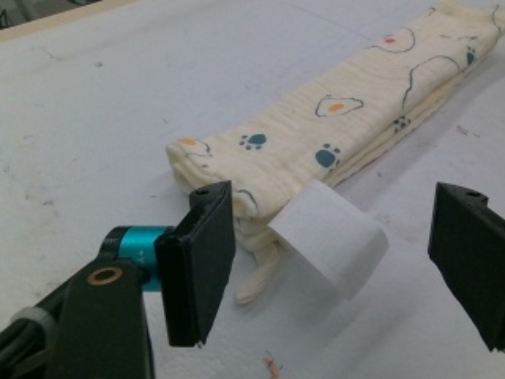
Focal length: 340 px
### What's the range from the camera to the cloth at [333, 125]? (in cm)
I'd say 19.1 cm.

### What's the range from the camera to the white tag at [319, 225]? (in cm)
I'd say 13.9 cm.

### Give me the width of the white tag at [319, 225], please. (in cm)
Maybe 2.9 cm.

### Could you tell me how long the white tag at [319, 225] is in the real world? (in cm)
Around 4.4 cm long.

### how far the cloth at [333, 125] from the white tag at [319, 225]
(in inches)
About 2.8 in, straight-line.

